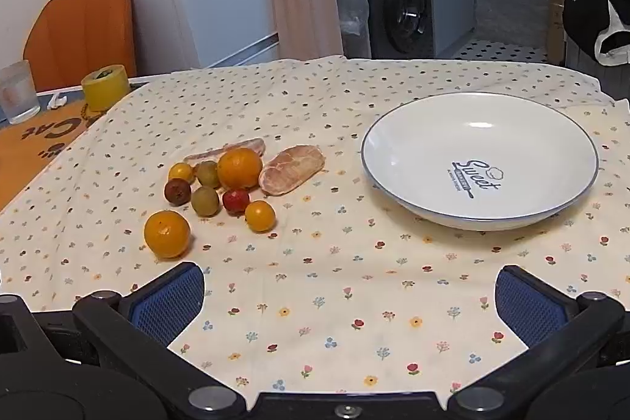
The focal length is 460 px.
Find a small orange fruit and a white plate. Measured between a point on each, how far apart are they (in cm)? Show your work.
Small orange fruit: pixel (237, 166), depth ≈ 41.6 cm
White plate: pixel (481, 161), depth ≈ 42.5 cm
Offset in the image plane ≈ 23.1 cm
Depth offset = 42.5 - 41.6 = 0.9 cm
Distance = √(offset in the image plane² + depth offset²) = √(23.1² + 0.9²) = 23.1 cm
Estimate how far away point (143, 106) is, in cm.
64.1
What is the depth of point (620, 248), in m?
0.301
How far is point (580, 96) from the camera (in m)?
0.531
